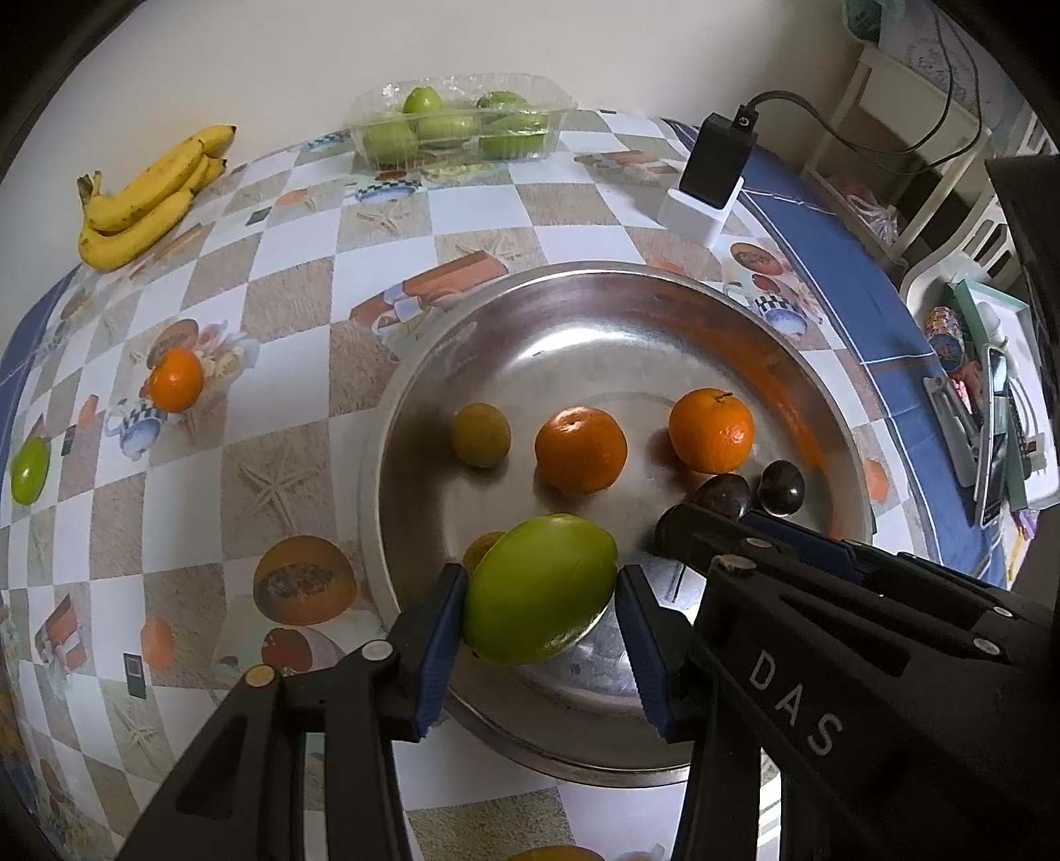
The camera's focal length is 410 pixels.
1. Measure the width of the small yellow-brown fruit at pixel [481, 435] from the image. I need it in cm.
2.5 centimeters, roughly.
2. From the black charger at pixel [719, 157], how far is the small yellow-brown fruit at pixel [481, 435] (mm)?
About 249 millimeters, straight-line.
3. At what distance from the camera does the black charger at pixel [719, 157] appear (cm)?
19.8 centimeters, roughly.
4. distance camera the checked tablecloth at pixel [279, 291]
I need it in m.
Somewhere near 0.205 meters.
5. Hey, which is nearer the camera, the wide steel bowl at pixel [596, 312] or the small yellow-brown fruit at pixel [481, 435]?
The small yellow-brown fruit, by the look of it.
